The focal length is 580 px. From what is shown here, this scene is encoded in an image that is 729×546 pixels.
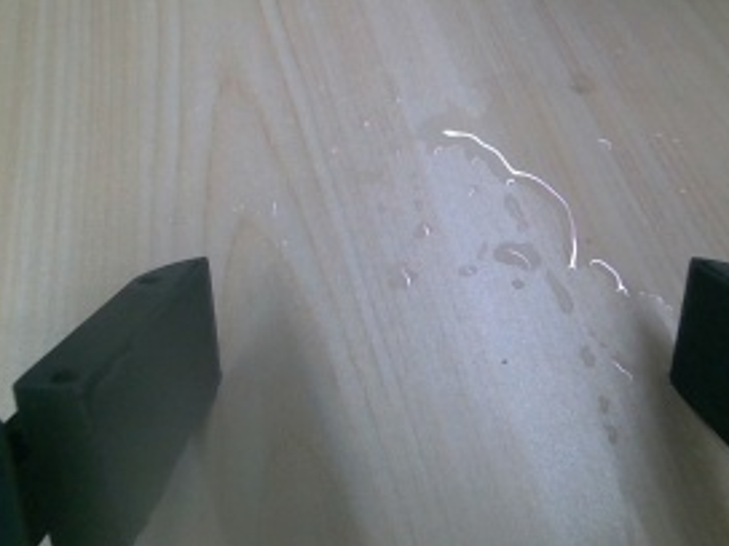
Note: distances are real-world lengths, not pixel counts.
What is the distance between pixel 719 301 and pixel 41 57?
15.6 centimetres

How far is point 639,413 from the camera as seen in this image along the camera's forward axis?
9.7 cm

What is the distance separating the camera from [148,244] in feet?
0.388

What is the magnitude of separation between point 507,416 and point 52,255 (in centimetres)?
9.3

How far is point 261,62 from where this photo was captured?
5.53 inches

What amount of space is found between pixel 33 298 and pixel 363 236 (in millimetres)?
64

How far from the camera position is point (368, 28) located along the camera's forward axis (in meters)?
0.145

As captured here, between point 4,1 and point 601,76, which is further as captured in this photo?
point 4,1

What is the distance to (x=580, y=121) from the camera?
12.7 centimetres

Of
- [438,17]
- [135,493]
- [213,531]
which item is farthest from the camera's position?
[438,17]

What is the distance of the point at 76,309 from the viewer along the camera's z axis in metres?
0.112

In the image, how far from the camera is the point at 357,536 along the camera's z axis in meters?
0.091

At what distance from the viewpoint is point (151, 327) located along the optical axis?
72mm

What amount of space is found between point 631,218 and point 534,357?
3.7cm

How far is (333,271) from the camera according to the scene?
0.113 meters

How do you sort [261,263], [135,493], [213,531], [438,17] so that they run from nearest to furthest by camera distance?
[135,493], [213,531], [261,263], [438,17]

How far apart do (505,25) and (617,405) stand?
9.7 cm

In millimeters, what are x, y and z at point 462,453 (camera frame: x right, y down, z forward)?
(16, 30, 96)

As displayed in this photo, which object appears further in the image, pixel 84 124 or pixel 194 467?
pixel 84 124

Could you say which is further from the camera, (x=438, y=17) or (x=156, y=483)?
(x=438, y=17)

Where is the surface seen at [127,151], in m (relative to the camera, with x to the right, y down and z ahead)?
(-0.052, -0.027, 0.130)

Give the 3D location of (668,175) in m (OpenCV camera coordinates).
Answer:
(0.064, -0.021, 0.119)

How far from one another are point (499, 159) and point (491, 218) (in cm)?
1.5
